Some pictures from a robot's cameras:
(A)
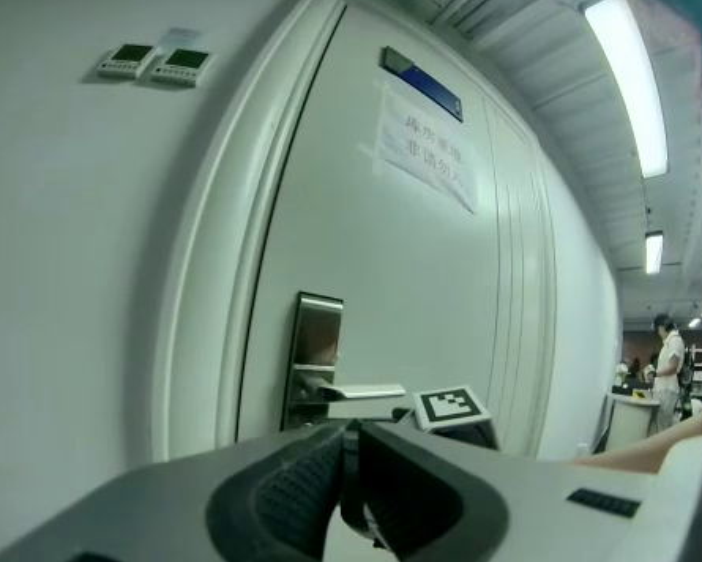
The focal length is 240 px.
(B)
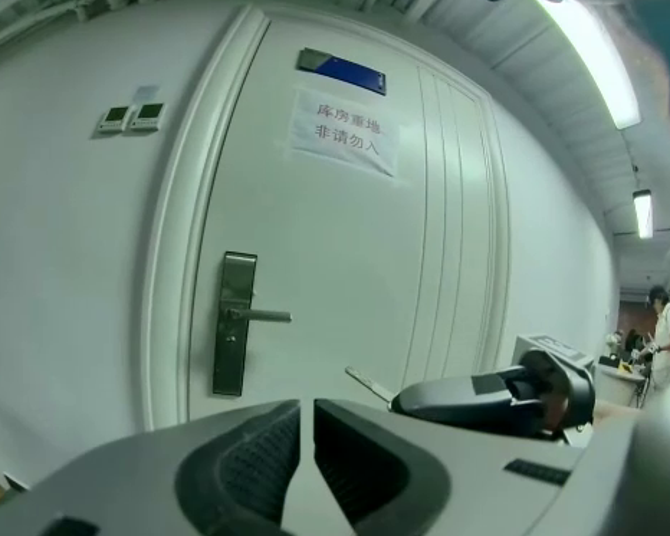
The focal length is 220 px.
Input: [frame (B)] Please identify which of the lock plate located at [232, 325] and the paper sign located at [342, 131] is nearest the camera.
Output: The lock plate is the nearer one.
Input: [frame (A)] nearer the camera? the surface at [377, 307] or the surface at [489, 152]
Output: The surface at [377, 307], by the look of it.
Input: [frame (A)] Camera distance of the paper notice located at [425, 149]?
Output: Maybe 19.7in.
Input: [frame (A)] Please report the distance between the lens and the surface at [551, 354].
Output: I'd say 26.8in.
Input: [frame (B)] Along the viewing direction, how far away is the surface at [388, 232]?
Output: The depth is 22.6in.
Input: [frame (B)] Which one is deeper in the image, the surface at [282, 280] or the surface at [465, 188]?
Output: The more distant is the surface at [465, 188].
